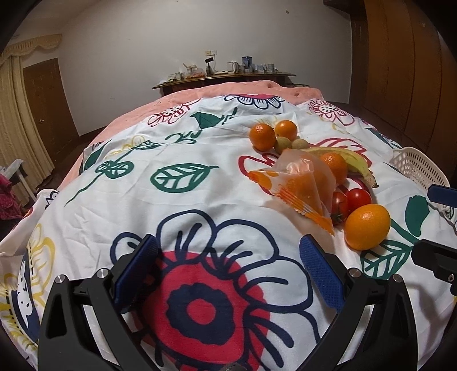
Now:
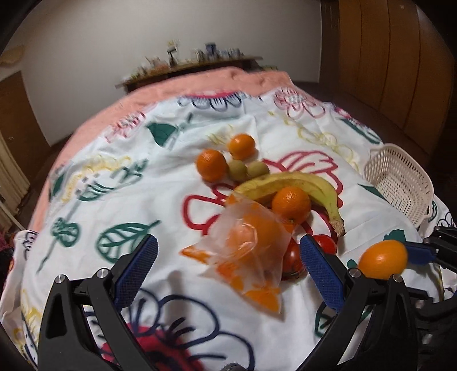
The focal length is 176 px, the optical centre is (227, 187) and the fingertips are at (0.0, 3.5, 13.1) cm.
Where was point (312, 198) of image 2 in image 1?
[348, 164]
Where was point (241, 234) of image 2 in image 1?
[300, 165]
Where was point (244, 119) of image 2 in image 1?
[285, 114]
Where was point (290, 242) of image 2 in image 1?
[335, 190]
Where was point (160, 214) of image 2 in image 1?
[219, 163]
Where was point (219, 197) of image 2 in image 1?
[268, 161]
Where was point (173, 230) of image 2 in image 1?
[231, 175]
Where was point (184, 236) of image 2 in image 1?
[241, 180]
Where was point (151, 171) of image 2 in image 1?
[205, 138]
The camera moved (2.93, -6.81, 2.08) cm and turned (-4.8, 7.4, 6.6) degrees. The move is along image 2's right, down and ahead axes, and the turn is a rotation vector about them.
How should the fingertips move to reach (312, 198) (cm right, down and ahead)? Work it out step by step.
Match in image 1: (348, 164)
Lens distortion: too large to triangulate
Estimated depth ≈ 16.6 cm
Right of the camera ≈ 8.8 cm
Down from the camera ≈ 1.1 cm
Offset = (right, down, depth) - fingertips = (8.8, 1.1, 16.6) - (0.0, 3.5, 13.1) = (8.8, -2.4, 3.5) cm
Between the fingers? no
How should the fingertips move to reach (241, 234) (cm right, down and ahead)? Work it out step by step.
Match in image 1: (300, 165)
Lens distortion: small
Without the rotation = (300, 165) rotated by (4.8, -7.4, -6.6) degrees = (272, 144)
Shift in y = 144 - 234 = -90 px
Pixels from centre = 144 - 187 = -43 px
Depth = (focal length · move down - pixels from centre · move ahead) / shift = (176 · (-6.81) - (-43) · 2.08) / (-90) = (-1198.56 - (-89.44)) / (-90) = -1109.12 / (-90) = 12.3 cm
Right of the camera = (x - centre x) · depth / focal length = (241 - 227) · 12.3 / 176 = 1.0 cm
Down from the camera = (y - centre y) · depth / focal length = (234 - 187) · 12.3 / 176 = 3.3 cm
Offset = (right, down, depth) - fingertips = (1.0, 3.3, 12.3) - (0.0, 3.5, 13.1) = (1.0, -0.2, -0.8) cm
Between the fingers? yes
